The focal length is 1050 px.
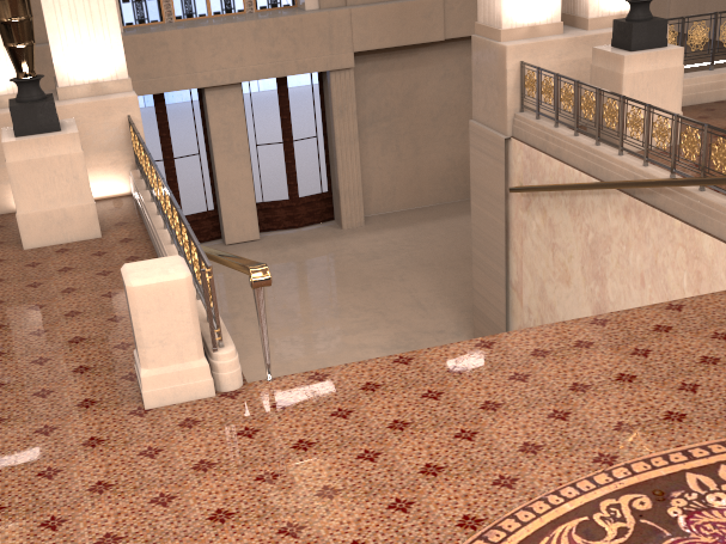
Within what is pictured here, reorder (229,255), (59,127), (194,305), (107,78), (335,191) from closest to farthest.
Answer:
1. (194,305)
2. (229,255)
3. (59,127)
4. (107,78)
5. (335,191)

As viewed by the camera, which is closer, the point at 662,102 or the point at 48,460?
the point at 48,460

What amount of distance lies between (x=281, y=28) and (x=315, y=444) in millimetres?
12854

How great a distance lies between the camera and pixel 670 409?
5.93 meters

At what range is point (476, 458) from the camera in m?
5.57

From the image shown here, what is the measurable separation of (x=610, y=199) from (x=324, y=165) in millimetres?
9712

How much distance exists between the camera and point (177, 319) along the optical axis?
20.7 feet

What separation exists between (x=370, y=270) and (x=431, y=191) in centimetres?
351

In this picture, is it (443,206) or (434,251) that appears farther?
(443,206)

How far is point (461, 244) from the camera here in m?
18.0

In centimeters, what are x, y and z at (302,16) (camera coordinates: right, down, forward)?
(-99, -406, 1775)

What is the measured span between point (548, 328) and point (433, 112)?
42.3 ft

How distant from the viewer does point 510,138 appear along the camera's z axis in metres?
12.1

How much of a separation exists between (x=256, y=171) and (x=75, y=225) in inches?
368

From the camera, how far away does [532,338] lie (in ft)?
22.9

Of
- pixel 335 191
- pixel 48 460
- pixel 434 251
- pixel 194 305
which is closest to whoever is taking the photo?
pixel 48 460

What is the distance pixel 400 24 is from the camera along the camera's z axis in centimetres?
1825

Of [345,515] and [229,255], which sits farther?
[229,255]

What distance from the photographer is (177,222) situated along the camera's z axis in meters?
7.75

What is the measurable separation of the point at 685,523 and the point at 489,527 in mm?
920

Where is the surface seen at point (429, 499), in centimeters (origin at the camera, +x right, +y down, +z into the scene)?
(34, 114, 523)

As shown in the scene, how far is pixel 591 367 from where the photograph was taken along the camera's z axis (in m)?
6.51

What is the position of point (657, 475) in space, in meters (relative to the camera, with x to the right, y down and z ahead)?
(1.50, 1.03, 5.31)
